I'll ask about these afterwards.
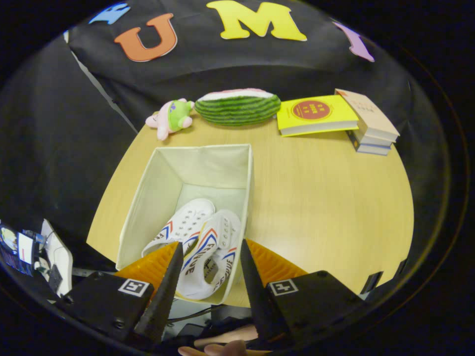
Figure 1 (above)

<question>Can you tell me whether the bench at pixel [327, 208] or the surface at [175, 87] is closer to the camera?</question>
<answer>bench at pixel [327, 208]</answer>
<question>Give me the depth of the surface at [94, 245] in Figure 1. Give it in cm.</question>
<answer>21.4</answer>
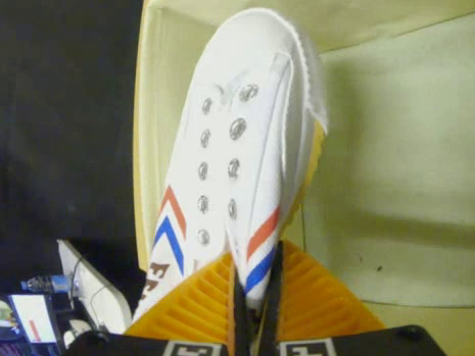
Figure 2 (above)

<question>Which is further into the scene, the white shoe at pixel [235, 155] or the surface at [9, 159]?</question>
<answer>surface at [9, 159]</answer>
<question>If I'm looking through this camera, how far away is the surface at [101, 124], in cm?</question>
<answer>97.1</answer>
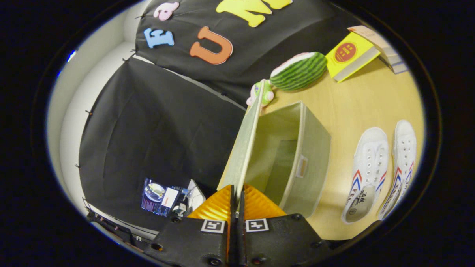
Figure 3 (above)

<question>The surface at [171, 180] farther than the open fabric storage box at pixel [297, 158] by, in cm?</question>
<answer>83.1</answer>
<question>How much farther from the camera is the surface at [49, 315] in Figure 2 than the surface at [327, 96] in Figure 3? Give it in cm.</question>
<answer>39.5</answer>
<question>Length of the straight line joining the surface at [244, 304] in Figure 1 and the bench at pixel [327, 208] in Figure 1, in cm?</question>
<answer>19.0</answer>
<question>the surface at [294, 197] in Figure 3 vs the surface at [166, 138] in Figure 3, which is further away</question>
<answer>surface at [166, 138] in Figure 3</answer>
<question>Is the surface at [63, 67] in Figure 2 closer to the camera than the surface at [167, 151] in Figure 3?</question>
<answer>yes</answer>
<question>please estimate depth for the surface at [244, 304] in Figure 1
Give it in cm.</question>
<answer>15.0</answer>
